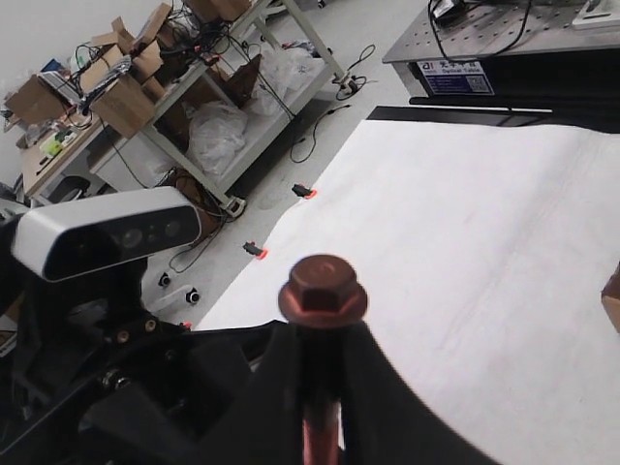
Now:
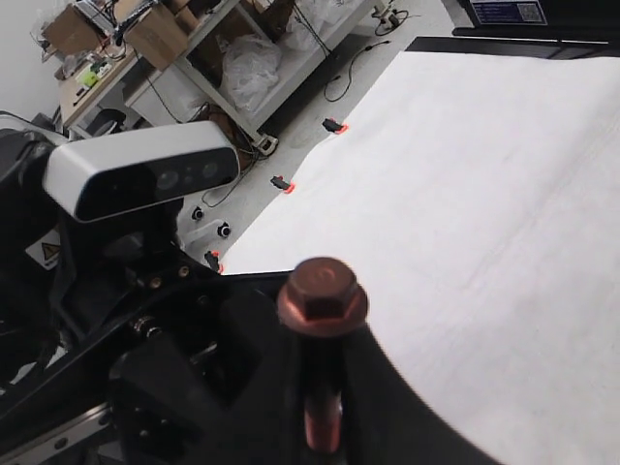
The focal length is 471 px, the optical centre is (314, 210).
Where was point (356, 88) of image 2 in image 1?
[321, 150]
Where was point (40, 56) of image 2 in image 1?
[2, 126]
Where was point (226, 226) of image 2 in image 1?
[194, 291]
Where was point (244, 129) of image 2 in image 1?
[212, 192]
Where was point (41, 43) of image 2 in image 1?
[3, 113]
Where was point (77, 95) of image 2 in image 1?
[41, 164]
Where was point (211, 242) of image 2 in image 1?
[180, 309]
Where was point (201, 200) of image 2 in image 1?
[168, 265]
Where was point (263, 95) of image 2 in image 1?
[231, 158]
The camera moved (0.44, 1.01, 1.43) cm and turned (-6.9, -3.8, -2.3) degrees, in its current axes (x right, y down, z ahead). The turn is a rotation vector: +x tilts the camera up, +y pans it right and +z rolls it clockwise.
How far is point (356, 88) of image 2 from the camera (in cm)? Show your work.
In image 1: (321, 150)
Lens distortion: small
Without the rotation = (321, 150) rotated by (6.9, 3.8, 2.3) degrees = (357, 92)
Parallax in y = 92 − 88 = 4 px, too small to triangulate
Depth ≈ 227.4 cm
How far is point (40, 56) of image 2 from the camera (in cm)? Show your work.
In image 1: (2, 126)
Lens distortion: small
Without the rotation = (2, 126) rotated by (6.9, 3.8, 2.3) degrees = (41, 59)
Parallax in y = 59 − 56 = 3 px, too small to triangulate
Depth ≈ 320.0 cm
